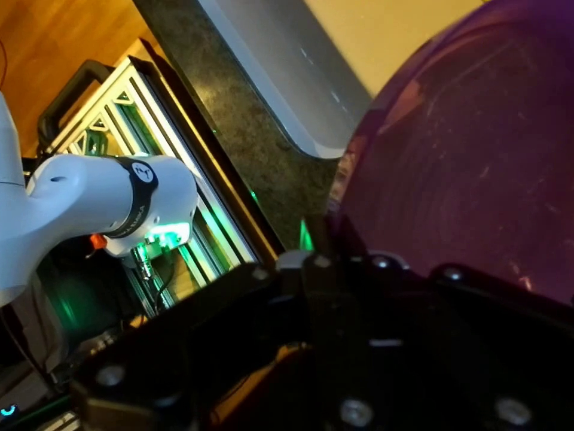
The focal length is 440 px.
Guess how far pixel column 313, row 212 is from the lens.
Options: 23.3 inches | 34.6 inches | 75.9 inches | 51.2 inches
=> 23.3 inches
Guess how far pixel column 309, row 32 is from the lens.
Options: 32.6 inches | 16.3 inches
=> 32.6 inches
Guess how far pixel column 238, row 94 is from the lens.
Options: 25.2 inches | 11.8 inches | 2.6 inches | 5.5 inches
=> 25.2 inches
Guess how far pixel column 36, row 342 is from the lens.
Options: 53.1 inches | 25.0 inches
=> 25.0 inches
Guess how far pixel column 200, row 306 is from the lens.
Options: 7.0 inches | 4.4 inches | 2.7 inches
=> 4.4 inches
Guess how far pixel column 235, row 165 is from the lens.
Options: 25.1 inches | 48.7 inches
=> 25.1 inches
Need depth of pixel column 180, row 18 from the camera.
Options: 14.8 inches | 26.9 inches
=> 26.9 inches
